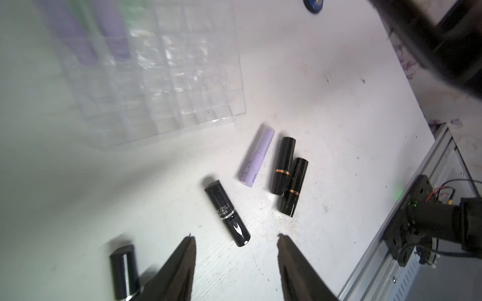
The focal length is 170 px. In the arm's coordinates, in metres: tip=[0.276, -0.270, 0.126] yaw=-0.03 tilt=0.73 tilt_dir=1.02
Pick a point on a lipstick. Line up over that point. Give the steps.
Lipstick: pixel (230, 217)
Going straight down, the gripper lands at: (198, 208)
Gap right in the image ~ 0.032 m
Gap up in the image ~ -0.010 m
Image right, in the arm's axes = (cos(yaw), sin(yaw)) = (cos(-0.03), sin(-0.03)) = (1.000, -0.030)
Image up, in the arm's axes = (-sin(yaw), cos(yaw)) = (0.030, 1.000)
Move = gap right * image right + gap up * image up = 0.032 * (1.000, -0.030) + (-0.010) * (0.030, 1.000) = (0.032, -0.011) m
Target = tip + move = (0.276, -0.270) + (0.032, -0.011) = (0.308, -0.281) m
Distance to move = sqrt(0.032**2 + (-0.011)**2) = 0.034 m
Already lined up (within 0.02 m)? 0.034 >= 0.02, so no
